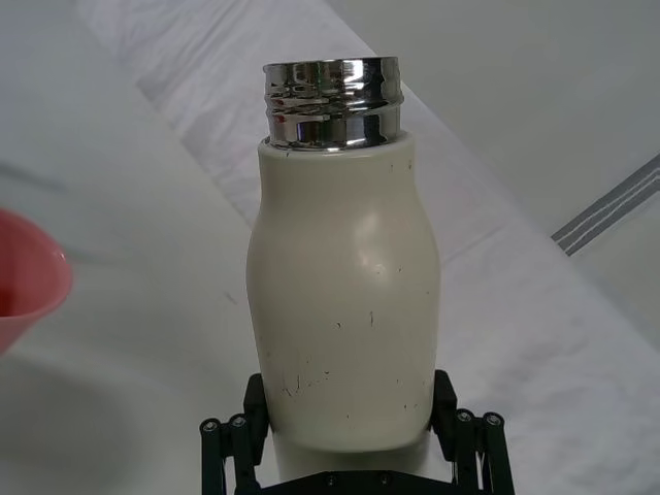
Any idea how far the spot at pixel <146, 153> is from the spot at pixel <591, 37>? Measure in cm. 75.9 cm
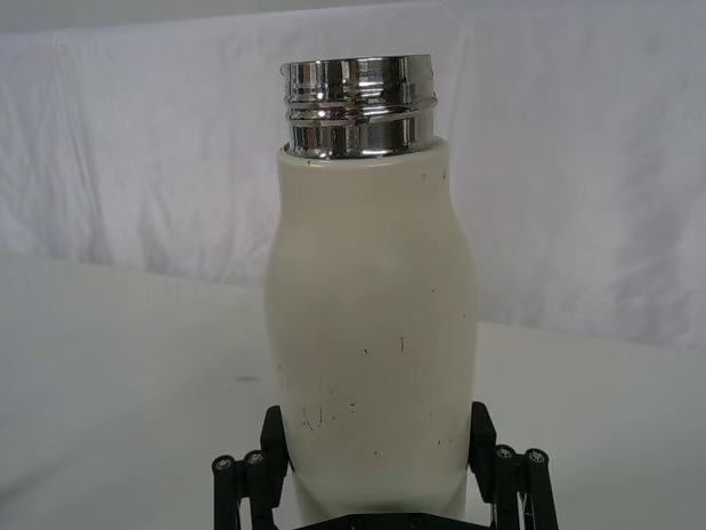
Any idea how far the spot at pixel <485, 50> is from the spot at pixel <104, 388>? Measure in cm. 47.2 cm
